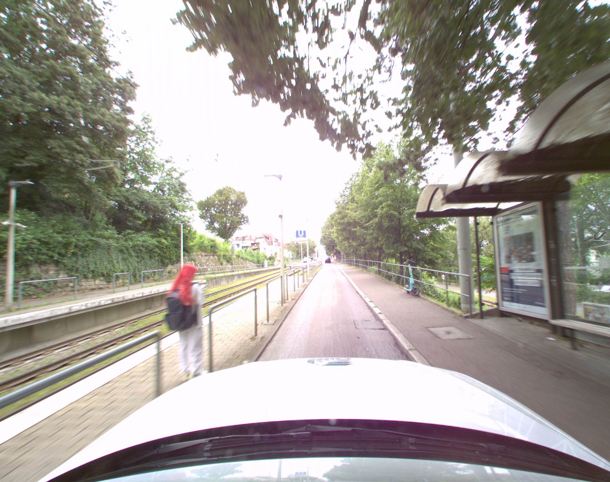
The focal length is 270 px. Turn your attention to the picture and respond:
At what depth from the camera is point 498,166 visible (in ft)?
9.50

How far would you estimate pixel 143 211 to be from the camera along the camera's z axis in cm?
2193

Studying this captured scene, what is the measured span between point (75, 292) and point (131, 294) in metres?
1.93

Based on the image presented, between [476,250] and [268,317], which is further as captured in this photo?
[268,317]

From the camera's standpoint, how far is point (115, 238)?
17271 mm

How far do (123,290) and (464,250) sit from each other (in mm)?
16465

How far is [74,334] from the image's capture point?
10642 mm

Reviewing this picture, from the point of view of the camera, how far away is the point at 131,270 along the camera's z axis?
1795 centimetres

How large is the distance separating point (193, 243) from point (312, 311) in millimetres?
22325

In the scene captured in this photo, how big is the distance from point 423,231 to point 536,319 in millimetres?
12132

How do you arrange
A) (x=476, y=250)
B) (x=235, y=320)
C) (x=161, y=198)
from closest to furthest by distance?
(x=476, y=250) → (x=235, y=320) → (x=161, y=198)

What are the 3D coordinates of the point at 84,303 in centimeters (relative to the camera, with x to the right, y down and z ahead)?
(-827, 236, 1075)

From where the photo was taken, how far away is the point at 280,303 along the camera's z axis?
854 cm

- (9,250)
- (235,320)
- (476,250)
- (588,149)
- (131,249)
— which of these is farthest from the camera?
(131,249)

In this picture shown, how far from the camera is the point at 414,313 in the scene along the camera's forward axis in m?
6.44

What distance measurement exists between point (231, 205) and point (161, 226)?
1272 inches

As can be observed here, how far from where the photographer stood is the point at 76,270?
1438 cm

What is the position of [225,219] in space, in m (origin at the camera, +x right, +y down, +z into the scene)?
(-12.78, -3.36, 45.57)

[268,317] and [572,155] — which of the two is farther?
[268,317]

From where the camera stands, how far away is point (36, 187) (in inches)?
569

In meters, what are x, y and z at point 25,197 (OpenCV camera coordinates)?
(-13.42, -2.01, 14.30)

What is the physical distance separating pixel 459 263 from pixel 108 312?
14.1 meters

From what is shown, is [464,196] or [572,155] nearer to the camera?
[572,155]
